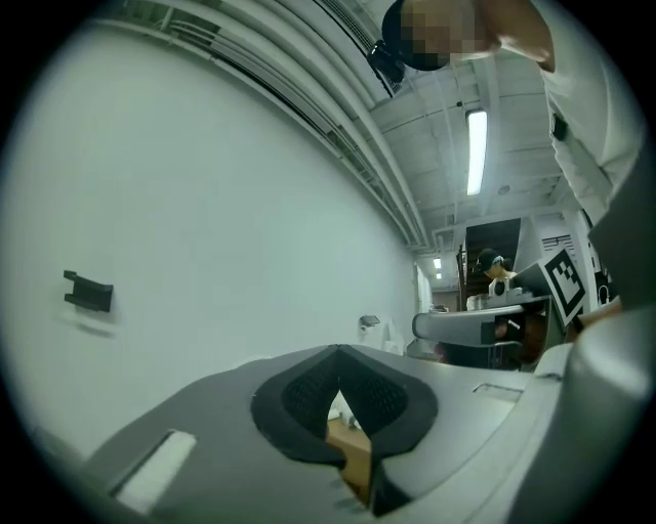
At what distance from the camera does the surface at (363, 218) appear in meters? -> 1.71 meters
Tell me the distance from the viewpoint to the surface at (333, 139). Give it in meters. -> 1.28 meters
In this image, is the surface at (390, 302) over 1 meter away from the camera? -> yes
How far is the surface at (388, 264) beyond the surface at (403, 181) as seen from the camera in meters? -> 0.61 meters
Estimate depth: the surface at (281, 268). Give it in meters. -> 0.81 meters
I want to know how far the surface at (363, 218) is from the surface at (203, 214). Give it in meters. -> 1.52 meters
